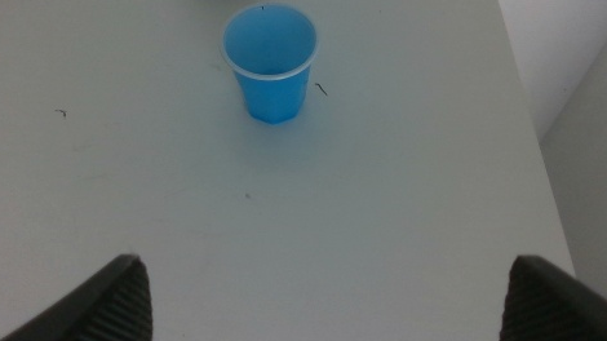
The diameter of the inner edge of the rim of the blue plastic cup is 6.5cm.
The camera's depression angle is 61°.
